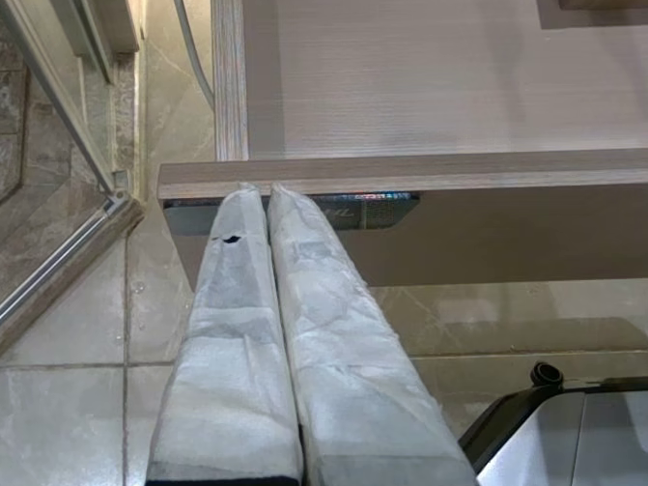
Input: Answer this for the image: the tiled floor at (55,423) closer to the camera than the surface at (470,267)?
Output: no
Input: I need to know which of the surface at (487,174) and the surface at (186,148) is farther from the camera. Use a full sentence.
Output: Ranking the surface at (487,174) and the surface at (186,148) by depth, the farther comes out as the surface at (186,148).
Input: What depth does the camera see the surface at (92,212) at? Use a full sentence.
Output: Measured from the camera, the surface at (92,212) is 0.607 meters away.
